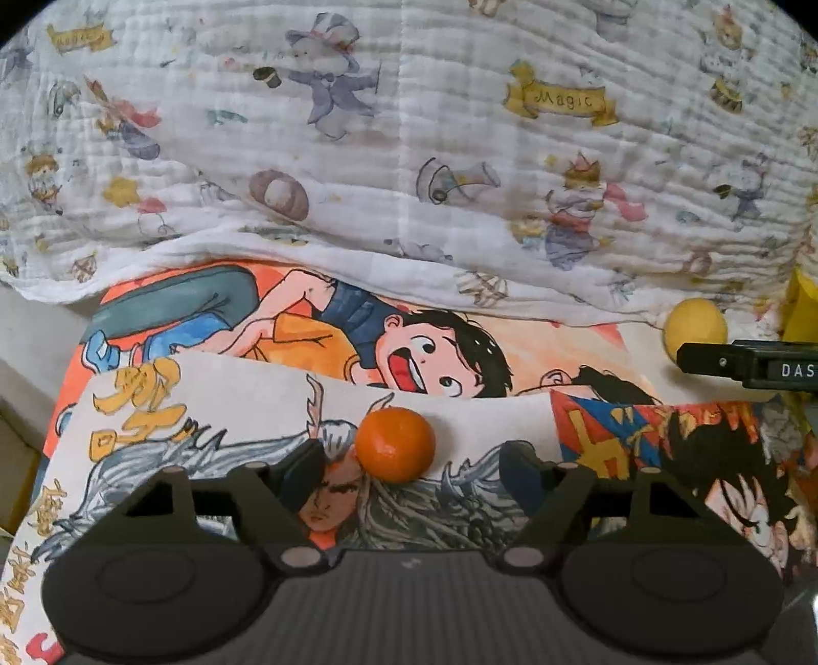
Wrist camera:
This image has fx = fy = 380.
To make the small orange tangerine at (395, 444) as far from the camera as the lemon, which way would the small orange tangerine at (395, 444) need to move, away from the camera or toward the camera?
Away from the camera
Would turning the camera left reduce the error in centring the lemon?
No
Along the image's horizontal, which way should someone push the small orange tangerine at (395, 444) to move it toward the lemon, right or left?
Right
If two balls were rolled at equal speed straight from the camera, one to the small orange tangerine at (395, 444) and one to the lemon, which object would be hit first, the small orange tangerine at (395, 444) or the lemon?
The small orange tangerine
